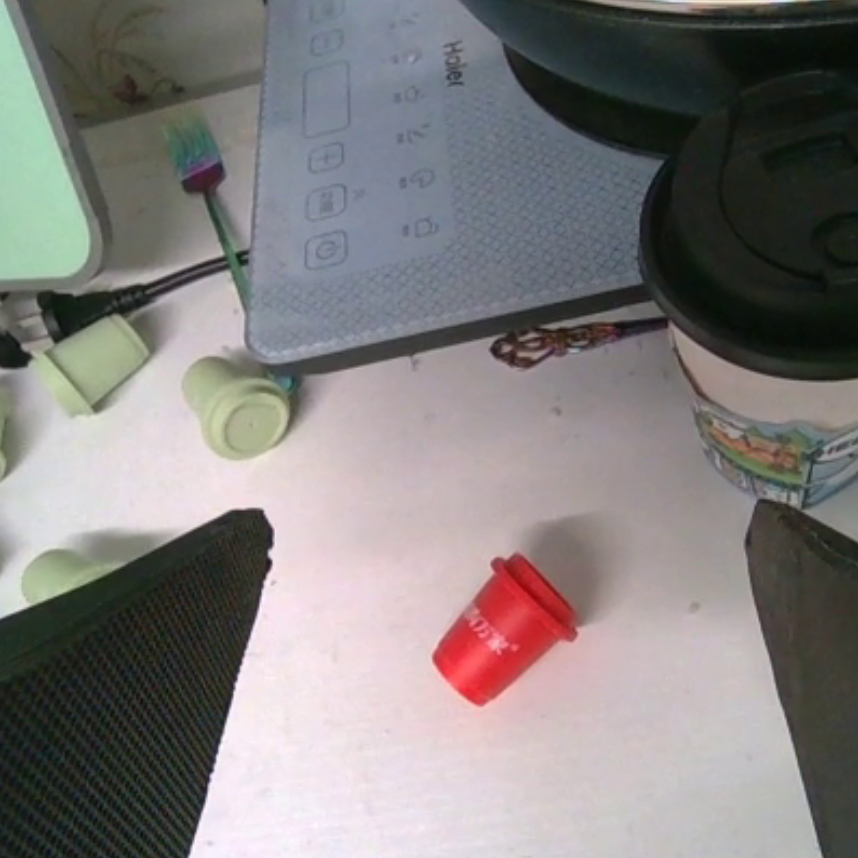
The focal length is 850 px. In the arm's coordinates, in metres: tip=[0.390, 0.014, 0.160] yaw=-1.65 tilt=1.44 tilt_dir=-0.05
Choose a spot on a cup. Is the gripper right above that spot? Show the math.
Cup: pixel (517, 617)
Where the gripper would land: (597, 725)
Error right in the picture ≈ -0.019 m
Error up in the picture ≈ 0.027 m
Picture right, in the arm's axes = (cos(yaw), sin(yaw)) = (cos(-1.65), sin(-1.65)) = (-0.079, -0.997)
Picture up, in the arm's axes = (-sin(yaw), cos(yaw)) = (0.997, -0.079)
Move = error right · picture right + error up · picture up = -0.019 · (-0.079, -0.997) + 0.027 · (0.997, -0.079) = (0.028, 0.017) m
New position = tip + move = (0.390, 0.014) + (0.028, 0.017) = (0.418, 0.031) m
Length of the move = √(0.028² + 0.017²) = 0.033 m
Lined up (within 0.02 m)? 0.033 ≥ 0.02, so no
